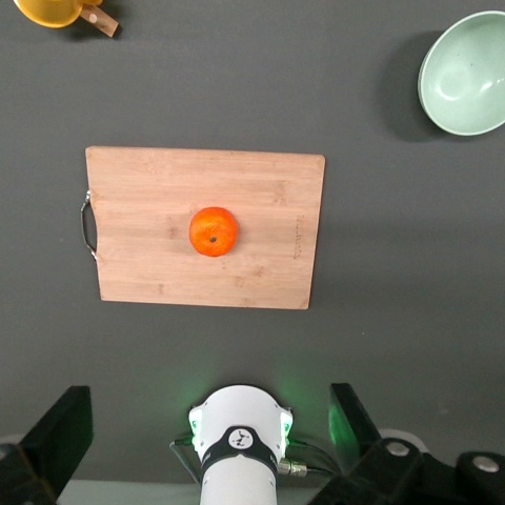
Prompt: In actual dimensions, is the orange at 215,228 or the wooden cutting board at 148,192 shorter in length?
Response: the orange

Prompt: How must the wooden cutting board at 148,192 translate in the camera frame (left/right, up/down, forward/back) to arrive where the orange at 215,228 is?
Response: right: 9.6 cm; down: 5.5 cm; back: 3.4 cm

